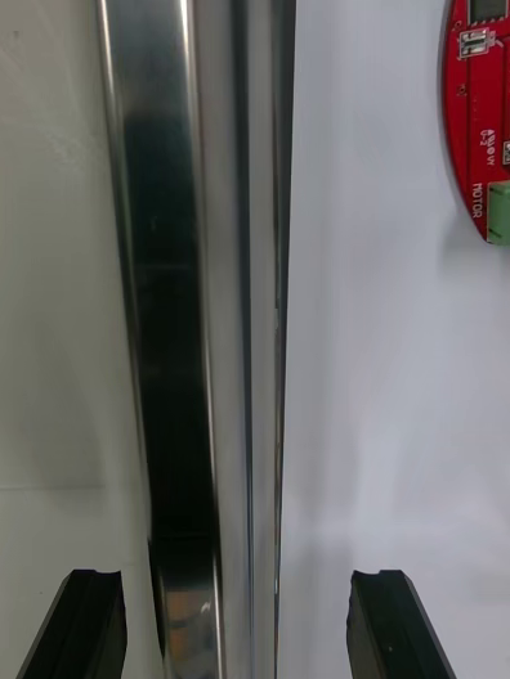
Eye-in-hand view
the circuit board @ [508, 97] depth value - 84 millimetres.
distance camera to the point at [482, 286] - 99 millimetres.
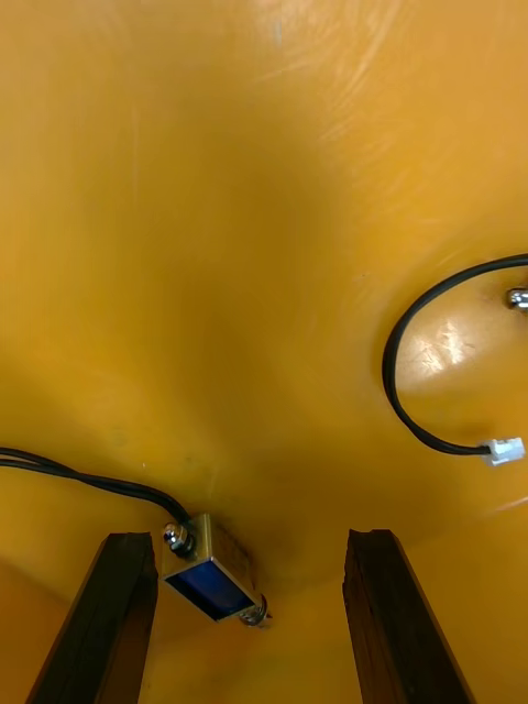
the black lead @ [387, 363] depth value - 92 millimetres.
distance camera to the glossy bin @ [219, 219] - 78 millimetres.
